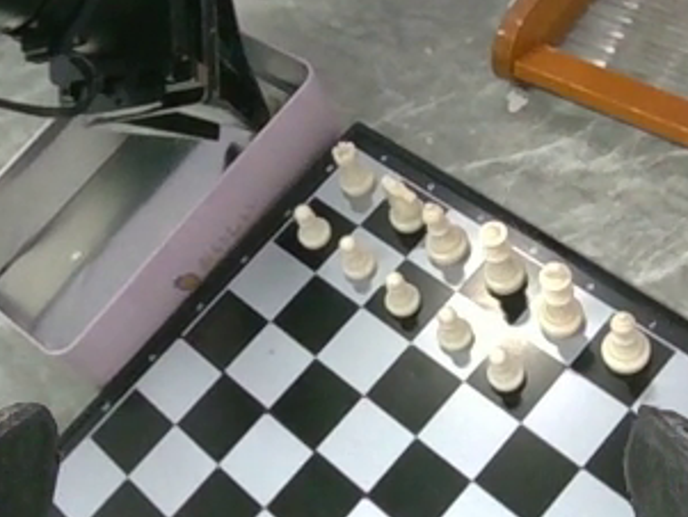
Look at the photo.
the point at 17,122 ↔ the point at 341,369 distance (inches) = 11.6
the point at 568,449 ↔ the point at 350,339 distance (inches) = 4.4
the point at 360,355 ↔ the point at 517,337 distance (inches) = 2.8
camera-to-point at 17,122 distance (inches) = 24.3
